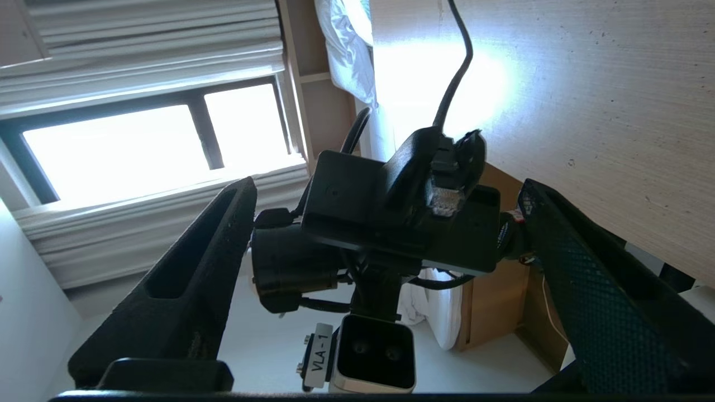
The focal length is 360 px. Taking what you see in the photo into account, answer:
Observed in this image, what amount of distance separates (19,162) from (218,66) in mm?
1309

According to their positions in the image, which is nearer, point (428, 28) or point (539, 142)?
point (539, 142)

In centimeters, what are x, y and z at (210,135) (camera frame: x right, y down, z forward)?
(-95.3, -42.2, 233.2)

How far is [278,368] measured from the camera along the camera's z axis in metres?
1.925

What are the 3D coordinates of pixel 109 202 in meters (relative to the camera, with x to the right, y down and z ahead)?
(-1.526, 0.007, 2.202)

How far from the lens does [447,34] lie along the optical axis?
2.301ft

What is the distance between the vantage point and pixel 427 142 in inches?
5.57

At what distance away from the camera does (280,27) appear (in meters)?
2.008

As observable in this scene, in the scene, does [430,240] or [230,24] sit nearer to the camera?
[430,240]

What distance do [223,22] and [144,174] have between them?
3.591 ft

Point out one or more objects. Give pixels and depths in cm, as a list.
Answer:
- plug (447,197): 13.9 cm

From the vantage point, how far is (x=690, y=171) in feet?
1.135

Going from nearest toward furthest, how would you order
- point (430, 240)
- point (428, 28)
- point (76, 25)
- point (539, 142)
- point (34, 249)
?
point (430, 240), point (539, 142), point (428, 28), point (76, 25), point (34, 249)

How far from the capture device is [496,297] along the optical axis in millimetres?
1738

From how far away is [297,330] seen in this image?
2121 millimetres

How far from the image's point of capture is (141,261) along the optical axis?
2374mm

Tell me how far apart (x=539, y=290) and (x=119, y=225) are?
243.2 centimetres

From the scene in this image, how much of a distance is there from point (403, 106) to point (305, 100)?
54.68 inches
